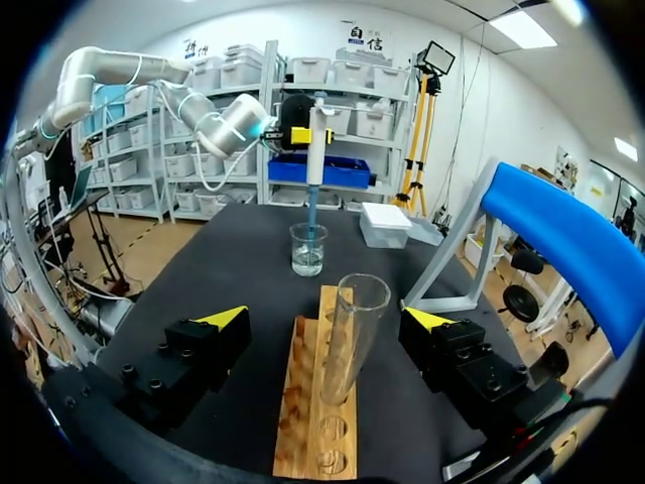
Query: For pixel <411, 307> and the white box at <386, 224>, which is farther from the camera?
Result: the white box at <386, 224>
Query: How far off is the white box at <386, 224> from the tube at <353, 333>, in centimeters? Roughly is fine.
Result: about 42 centimeters
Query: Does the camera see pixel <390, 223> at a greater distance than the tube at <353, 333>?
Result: yes
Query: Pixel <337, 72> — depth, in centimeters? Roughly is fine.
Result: about 134 centimeters
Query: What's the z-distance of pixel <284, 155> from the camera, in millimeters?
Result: about 2064 millimeters
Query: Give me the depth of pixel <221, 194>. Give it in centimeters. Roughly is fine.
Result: about 192 centimeters
